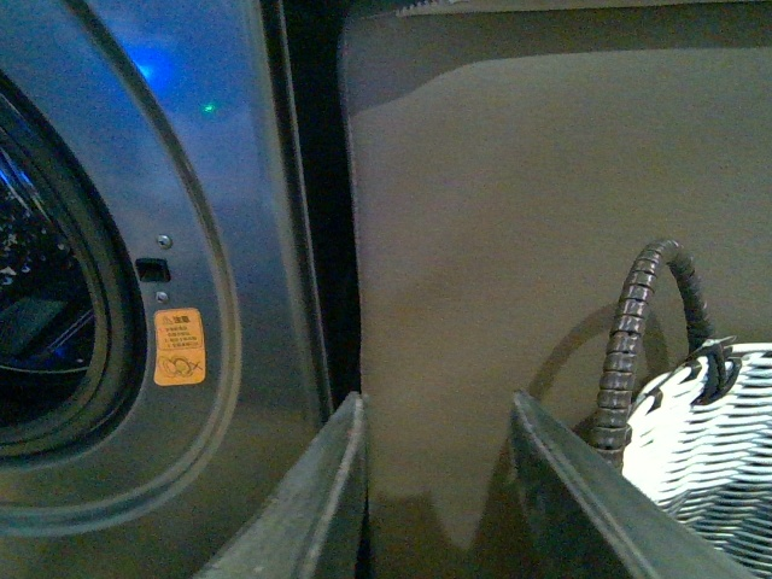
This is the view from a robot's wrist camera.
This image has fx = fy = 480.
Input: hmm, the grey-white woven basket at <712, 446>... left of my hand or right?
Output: Right.
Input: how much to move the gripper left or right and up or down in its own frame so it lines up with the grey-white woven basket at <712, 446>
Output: 7.7 in to the right, 6.4 in down.
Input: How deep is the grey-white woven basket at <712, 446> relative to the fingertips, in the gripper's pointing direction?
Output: ~5.3 in.
